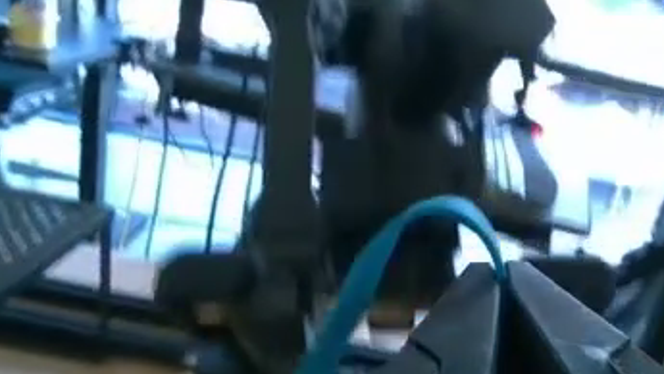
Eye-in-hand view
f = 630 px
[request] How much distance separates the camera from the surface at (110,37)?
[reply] 2.10 m.
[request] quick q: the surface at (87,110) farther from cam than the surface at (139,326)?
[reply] Yep.
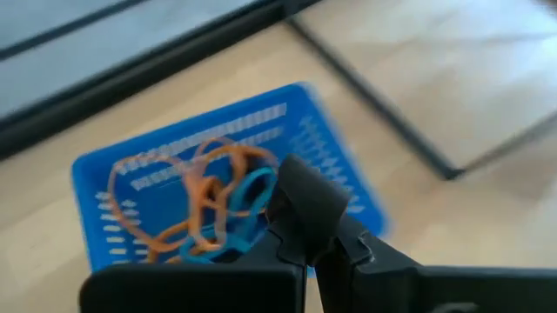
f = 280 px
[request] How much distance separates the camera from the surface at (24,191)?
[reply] 0.21 m.
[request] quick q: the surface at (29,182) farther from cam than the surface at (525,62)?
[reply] Nope.
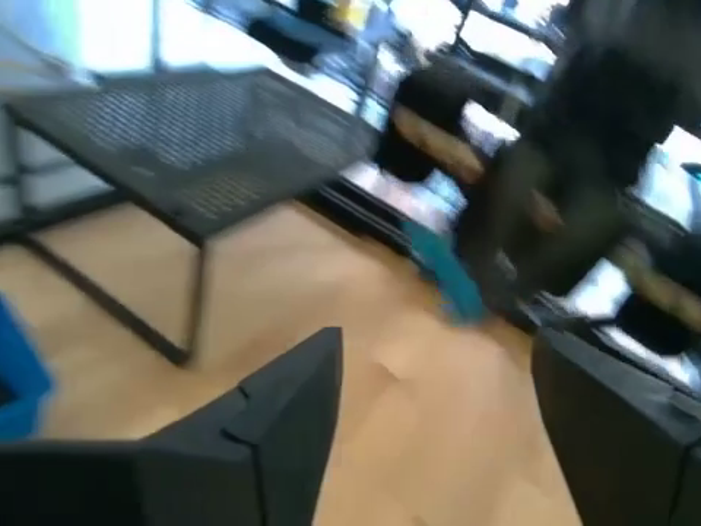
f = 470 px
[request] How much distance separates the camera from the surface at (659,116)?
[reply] 0.18 m.
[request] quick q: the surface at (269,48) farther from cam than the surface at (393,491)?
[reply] Yep.
